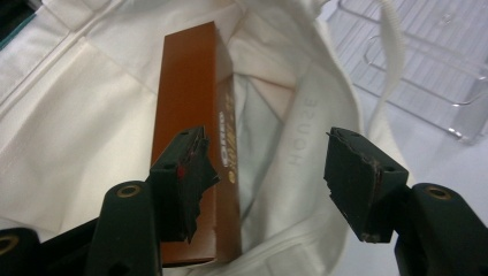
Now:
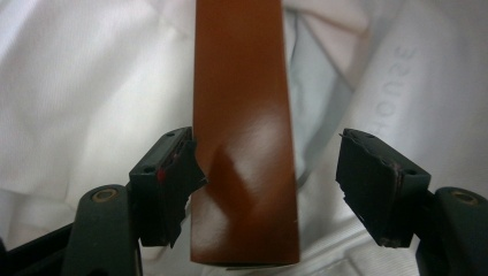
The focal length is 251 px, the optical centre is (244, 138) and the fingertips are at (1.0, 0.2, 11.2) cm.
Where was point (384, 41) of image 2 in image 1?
[298, 94]
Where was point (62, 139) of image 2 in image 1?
[61, 181]
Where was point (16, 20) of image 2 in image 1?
[37, 97]
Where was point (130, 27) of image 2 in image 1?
[119, 95]
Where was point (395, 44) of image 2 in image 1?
[304, 96]
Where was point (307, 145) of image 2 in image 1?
[255, 179]
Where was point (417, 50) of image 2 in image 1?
[318, 99]
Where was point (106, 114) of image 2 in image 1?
[97, 161]
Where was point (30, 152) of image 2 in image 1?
[35, 190]
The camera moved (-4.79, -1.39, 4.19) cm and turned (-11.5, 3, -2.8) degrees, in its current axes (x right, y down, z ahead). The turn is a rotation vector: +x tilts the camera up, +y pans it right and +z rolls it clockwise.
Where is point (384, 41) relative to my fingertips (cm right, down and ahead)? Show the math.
Same point in image 1: (298, 94)
Lens distortion: small
Corrected for the turn = (298, 94) rotated by (11.5, -3, 2.8) degrees = (290, 43)
Shift in x = 290 - 384 = -94 px
Pixels from centre = 290 - 244 = 46 px
Depth = (focal length * move right - pixels from centre * move ahead) / shift = (251 * (-4.79) - 46 * 4.19) / (-94) = (-1202.29 - 192.74) / (-94) = -1395.03 / (-94) = 14.8 cm
Right of the camera ~ 8.4 cm
Down from the camera ~ -5.8 cm
Offset = (right, down, depth) - fingertips = (8.4, -5.8, 14.8) - (1.0, 0.2, 11.2) = (7.4, -6.0, 3.6) cm
Between the fingers? no
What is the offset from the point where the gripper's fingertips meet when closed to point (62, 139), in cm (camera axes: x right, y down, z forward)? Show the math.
Same point in image 1: (61, 181)
Lens distortion: small
Corrected for the turn = (61, 181) rotated by (11.5, -3, 2.8) degrees = (41, 121)
Shift in x = 41 - 62 = -21 px
Pixels from centre = 41 - 244 = -203 px
Depth = (focal length * move right - pixels from centre * move ahead) / shift = (251 * (-4.79) - (-203) * 4.19) / (-21) = (-1202.29 - (-850.57)) / (-21) = -351.72 / (-21) = 16.7 cm
Right of the camera ~ -12.3 cm
Down from the camera ~ 0.1 cm
Offset = (right, down, depth) - fingertips = (-12.3, 0.1, 16.7) - (1.0, 0.2, 11.2) = (-13.3, -0.1, 5.5) cm
Between the fingers? no
